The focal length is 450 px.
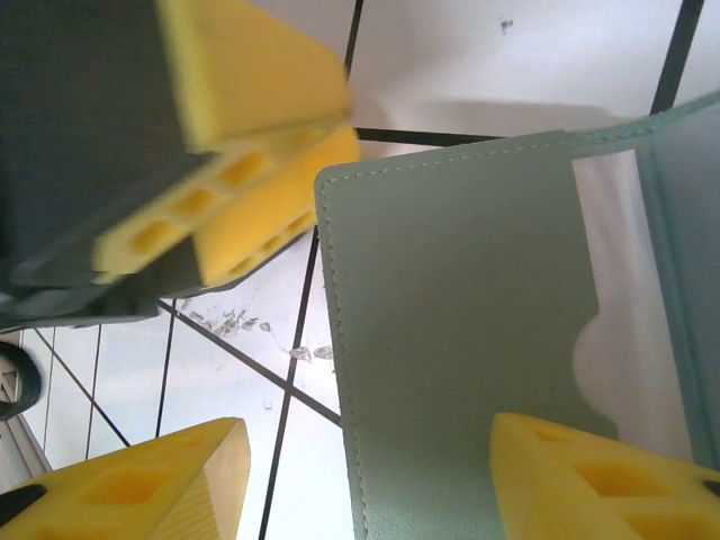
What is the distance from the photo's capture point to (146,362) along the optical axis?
263 mm

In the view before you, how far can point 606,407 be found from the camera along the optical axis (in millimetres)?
95

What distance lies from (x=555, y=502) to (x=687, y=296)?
56 millimetres

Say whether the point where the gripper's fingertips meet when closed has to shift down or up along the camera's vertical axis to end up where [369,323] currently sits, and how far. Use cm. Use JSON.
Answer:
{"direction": "up", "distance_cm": 2.4}

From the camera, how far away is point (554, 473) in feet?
0.216

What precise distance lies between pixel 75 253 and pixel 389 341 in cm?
6.3

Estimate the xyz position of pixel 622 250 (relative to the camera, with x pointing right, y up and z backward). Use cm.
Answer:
(6.0, 0.6, -10.1)

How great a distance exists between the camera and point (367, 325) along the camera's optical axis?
0.326 ft

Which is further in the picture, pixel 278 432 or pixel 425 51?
pixel 278 432

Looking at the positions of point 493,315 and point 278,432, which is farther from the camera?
point 278,432

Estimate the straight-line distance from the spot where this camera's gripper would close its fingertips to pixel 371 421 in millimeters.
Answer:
7

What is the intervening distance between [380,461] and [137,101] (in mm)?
85

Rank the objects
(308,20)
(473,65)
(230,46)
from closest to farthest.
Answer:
(230,46), (473,65), (308,20)

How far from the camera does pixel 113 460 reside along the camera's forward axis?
71 millimetres

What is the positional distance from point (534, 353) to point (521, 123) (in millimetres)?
60

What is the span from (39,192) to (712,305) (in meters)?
0.124

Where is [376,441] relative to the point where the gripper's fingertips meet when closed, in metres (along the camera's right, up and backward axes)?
(0.002, -0.003, -0.006)

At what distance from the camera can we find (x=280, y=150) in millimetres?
89

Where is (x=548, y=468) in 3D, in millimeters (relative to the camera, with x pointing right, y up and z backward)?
(29, -30, -67)

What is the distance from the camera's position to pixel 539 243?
9.9cm

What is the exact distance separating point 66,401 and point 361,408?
14.25 inches

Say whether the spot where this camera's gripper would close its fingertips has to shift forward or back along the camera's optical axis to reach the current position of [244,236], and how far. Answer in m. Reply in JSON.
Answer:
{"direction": "forward", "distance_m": 0.042}

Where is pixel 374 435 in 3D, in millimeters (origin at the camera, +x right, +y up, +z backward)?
(3, -36, -100)

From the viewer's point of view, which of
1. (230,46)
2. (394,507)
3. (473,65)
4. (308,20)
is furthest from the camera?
(308,20)

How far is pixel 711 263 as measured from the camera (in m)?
0.088

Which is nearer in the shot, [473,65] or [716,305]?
[716,305]

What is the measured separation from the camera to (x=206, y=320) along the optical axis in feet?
0.719
